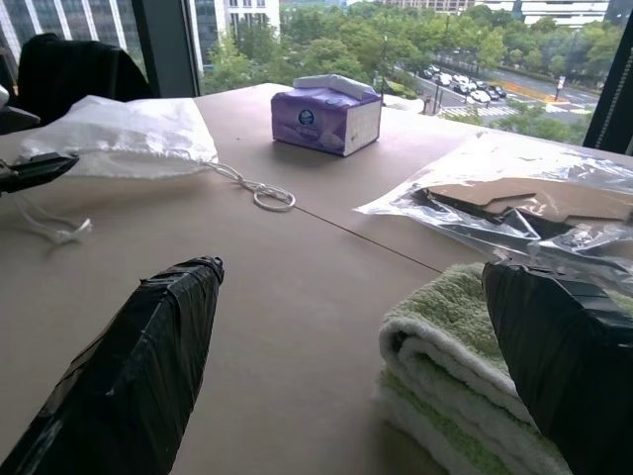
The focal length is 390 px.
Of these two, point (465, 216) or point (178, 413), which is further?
point (465, 216)

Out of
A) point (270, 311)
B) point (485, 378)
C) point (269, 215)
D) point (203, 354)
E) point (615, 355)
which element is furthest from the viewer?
point (269, 215)

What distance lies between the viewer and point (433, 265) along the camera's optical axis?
29.6cm

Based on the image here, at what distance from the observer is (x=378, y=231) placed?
34.1 cm

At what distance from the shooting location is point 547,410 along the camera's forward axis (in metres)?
0.072

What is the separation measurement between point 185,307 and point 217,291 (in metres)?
0.024

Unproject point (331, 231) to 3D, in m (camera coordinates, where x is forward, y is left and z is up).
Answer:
(0.345, -0.019, 0.006)

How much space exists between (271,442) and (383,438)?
53mm

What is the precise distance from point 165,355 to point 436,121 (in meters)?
0.665

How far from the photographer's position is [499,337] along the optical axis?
92 millimetres

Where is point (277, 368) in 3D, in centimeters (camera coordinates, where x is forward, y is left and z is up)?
(22.0, 1.9, -7.4)

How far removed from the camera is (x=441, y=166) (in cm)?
43.2

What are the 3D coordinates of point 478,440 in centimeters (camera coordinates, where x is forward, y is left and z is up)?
(16.5, -7.1, -8.7)

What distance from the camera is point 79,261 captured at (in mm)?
315

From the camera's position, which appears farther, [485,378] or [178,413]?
[485,378]

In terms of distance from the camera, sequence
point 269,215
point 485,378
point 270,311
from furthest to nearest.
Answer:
point 269,215 → point 270,311 → point 485,378

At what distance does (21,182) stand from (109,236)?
91mm

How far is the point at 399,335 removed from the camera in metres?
0.179

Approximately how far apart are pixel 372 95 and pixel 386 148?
7.2 cm

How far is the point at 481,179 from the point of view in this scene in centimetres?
38.4

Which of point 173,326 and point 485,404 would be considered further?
point 485,404

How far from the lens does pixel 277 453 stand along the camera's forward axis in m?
0.178

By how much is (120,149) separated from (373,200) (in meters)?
0.261
